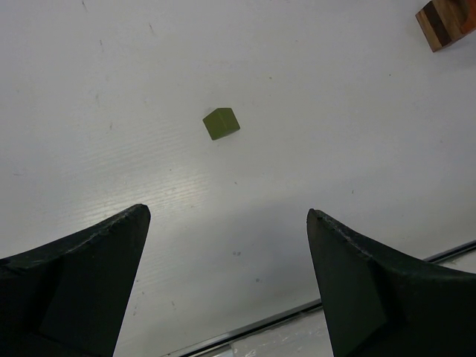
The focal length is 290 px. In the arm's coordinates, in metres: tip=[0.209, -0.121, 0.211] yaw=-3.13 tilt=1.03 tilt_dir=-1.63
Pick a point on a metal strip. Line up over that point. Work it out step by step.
Metal strip: pixel (312, 309)
Going straight down, the gripper lands at: (213, 218)
Gap right in the image ~ 0.122 m
Gap up in the image ~ -0.106 m
Image right, in the arm's axes = (cos(yaw), sin(yaw)) = (cos(-3.13), sin(-3.13)) = (-1.000, -0.012)
Image up, in the arm's axes = (-sin(yaw), cos(yaw)) = (0.012, -1.000)
Move = gap right * image right + gap up * image up = 0.122 * (-1.000, -0.012) + (-0.106) * (0.012, -1.000) = (-0.123, 0.105) m
Goal = tip + move = (0.209, -0.121) + (-0.123, 0.105) = (0.086, -0.016) m
Distance to move = sqrt((-0.123)**2 + 0.105**2) = 0.162 m
Lined up already (within 0.02 m)? 0.162 >= 0.02, so no
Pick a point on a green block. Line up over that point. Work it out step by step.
Green block: pixel (221, 123)
Going straight down, the gripper lands at: (213, 218)
Gap right in the image ~ 0.007 m
Gap up in the image ~ 0.110 m
Image right, in the arm's axes = (cos(yaw), sin(yaw)) = (cos(-3.13), sin(-3.13)) = (-1.000, -0.012)
Image up, in the arm's axes = (-sin(yaw), cos(yaw)) = (0.012, -1.000)
Move = gap right * image right + gap up * image up = 0.007 * (-1.000, -0.012) + 0.110 * (0.012, -1.000) = (-0.006, -0.110) m
Goal = tip + move = (0.209, -0.121) + (-0.006, -0.110) = (0.203, -0.231) m
Distance to move = sqrt((-0.006)**2 + (-0.110)**2) = 0.110 m
Lined up already (within 0.02 m)? 0.110 >= 0.02, so no
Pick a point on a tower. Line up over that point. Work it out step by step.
Tower: pixel (445, 21)
Going straight down, the gripper lands at: (213, 218)
Gap right in the image ~ 0.290 m
Gap up in the image ~ 0.253 m
Image right, in the arm's axes = (cos(yaw), sin(yaw)) = (cos(-3.13), sin(-3.13)) = (-1.000, -0.012)
Image up, in the arm's axes = (-sin(yaw), cos(yaw)) = (0.012, -1.000)
Move = gap right * image right + gap up * image up = 0.290 * (-1.000, -0.012) + 0.253 * (0.012, -1.000) = (-0.287, -0.256) m
Goal = tip + move = (0.209, -0.121) + (-0.287, -0.256) = (-0.078, -0.377) m
Distance to move = sqrt((-0.287)**2 + (-0.256)**2) = 0.385 m
Lined up already (within 0.02 m)? 0.385 >= 0.02, so no
